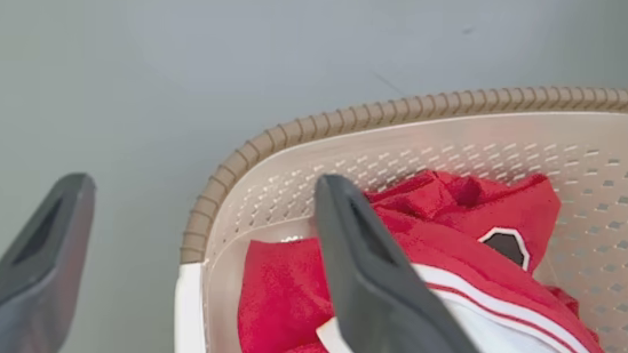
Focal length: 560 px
the point at x=413, y=88 depth value:
0.422 m.
range to the point at x=427, y=115:
0.274 m.
the point at x=261, y=325 vs the point at x=519, y=261 nearer:
The point at x=261, y=325.
